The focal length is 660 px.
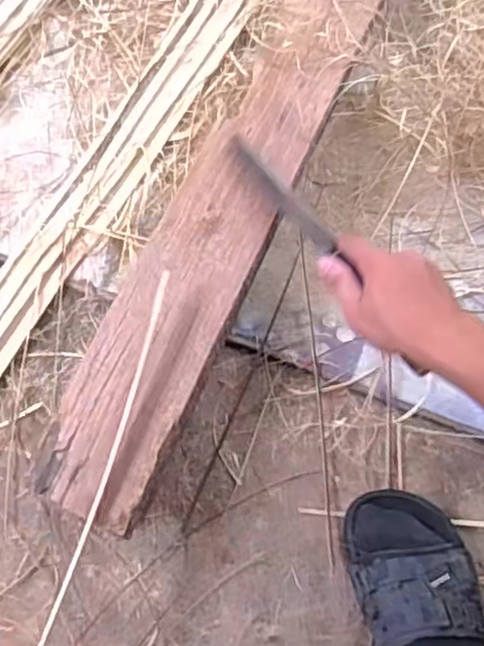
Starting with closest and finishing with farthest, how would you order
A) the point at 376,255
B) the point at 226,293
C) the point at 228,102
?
the point at 376,255, the point at 226,293, the point at 228,102

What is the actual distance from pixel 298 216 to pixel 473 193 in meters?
0.253

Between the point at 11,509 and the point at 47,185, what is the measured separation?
372 mm

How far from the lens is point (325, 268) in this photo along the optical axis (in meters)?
0.585

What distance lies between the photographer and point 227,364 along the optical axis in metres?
0.700

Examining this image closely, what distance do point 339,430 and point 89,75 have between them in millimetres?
557

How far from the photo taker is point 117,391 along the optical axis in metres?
0.597

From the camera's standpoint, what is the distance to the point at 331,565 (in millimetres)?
649

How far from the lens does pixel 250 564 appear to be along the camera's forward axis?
2.134ft

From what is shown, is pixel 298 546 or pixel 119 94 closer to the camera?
pixel 298 546

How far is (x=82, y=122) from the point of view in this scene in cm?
82.8

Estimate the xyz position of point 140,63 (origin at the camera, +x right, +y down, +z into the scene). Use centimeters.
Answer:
(-13.5, -34.7, 85.4)

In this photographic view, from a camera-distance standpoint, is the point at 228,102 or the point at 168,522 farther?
the point at 228,102

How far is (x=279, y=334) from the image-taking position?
71.0cm

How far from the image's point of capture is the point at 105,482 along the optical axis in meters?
0.569

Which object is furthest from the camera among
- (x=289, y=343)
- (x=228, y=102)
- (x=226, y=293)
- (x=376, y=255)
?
(x=228, y=102)

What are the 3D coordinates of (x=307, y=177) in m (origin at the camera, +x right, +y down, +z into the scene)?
(0.081, -0.181, 0.800)

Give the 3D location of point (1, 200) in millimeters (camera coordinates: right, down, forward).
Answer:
(-285, -145, 769)

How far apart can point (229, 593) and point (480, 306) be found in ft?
1.282

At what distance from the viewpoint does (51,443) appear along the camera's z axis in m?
0.589

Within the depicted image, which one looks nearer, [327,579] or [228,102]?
[327,579]

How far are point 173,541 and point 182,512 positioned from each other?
0.090 feet

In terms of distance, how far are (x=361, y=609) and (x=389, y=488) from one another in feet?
0.369
